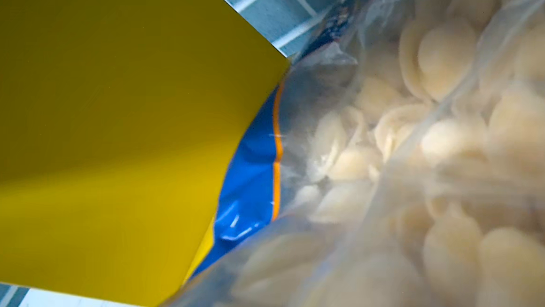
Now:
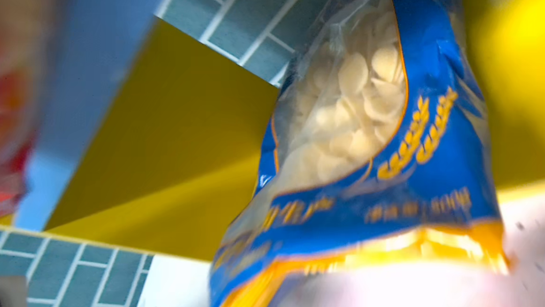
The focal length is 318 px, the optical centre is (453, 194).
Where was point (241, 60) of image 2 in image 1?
[236, 7]
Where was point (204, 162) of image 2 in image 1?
[151, 142]
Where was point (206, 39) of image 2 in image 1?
out of view
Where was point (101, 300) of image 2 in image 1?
out of view
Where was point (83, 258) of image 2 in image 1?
out of view
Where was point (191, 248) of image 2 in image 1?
[99, 283]
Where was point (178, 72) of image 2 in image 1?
out of view
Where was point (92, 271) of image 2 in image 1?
out of view
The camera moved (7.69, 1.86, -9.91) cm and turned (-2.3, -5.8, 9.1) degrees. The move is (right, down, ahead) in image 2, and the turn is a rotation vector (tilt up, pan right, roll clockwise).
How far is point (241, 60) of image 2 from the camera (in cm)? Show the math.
Match in image 1: (236, 7)
Lens distortion: small, but non-square pixels can throw off triangulation
Depth by eye ~ 41.1 cm
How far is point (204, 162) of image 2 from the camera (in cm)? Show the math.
Match in image 1: (151, 142)
Lens distortion: small
Without the rotation = (151, 142) rotated by (2.3, 5.8, -9.1) degrees = (201, 176)
Shift in y = 176 - 162 = 14 px
Pixels from centre = 176 - 194 = -18 px
Depth = (focal length * move down - pixels from centre * move ahead) / shift = (318 * 1.86 - (-18) * (-9.91)) / 14 = (591.48 - 178.38) / 14 = 413.1 / 14 = 29.5 cm
